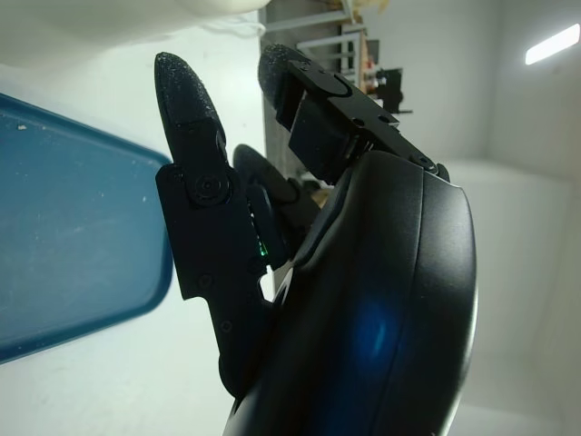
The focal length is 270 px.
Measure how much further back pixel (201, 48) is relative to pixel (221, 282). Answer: 10.2 inches
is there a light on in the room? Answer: yes, there is
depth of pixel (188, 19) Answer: 4.4 inches
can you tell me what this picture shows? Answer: a black robot gripper with jointed fingers in front of a white surface, with a room in the background.
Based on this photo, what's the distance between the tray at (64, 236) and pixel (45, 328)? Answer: 2.6 inches
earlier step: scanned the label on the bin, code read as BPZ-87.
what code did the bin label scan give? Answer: the bin label scan gave BPZ-87.
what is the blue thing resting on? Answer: a white surface
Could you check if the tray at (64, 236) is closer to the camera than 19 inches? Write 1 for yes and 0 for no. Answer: 1
